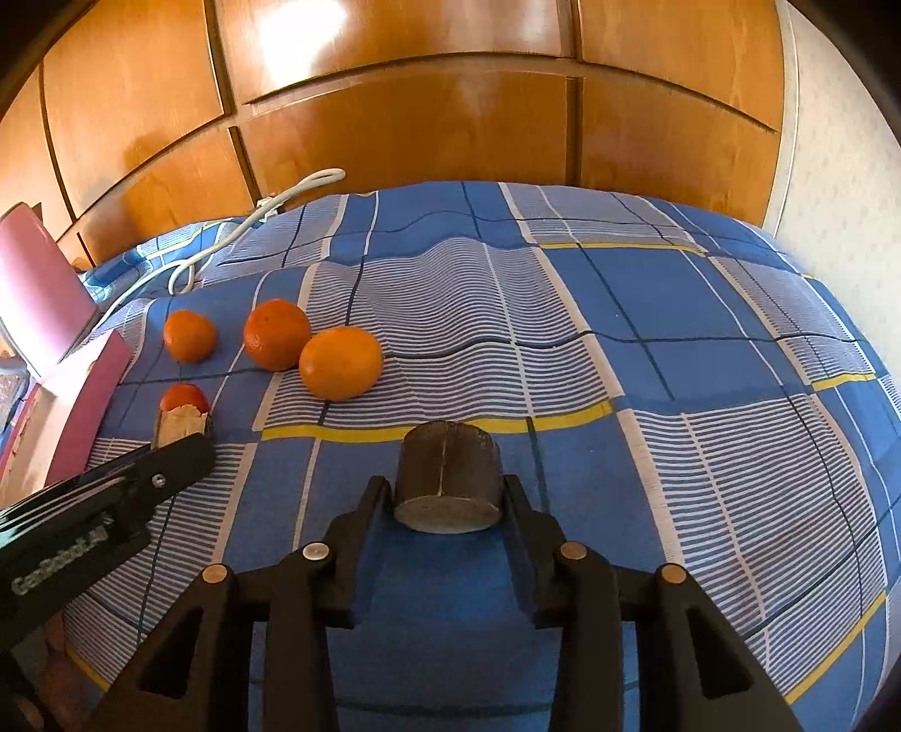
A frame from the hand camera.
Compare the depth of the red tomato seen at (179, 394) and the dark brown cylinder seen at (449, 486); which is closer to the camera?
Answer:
The dark brown cylinder is closer to the camera.
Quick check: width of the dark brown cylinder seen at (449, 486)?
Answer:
I'd say 3.3 cm.
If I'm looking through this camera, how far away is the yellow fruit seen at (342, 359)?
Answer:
Looks like 14.7 cm.
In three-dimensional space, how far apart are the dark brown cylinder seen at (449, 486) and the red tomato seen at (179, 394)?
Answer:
They're about 14.9 cm apart.
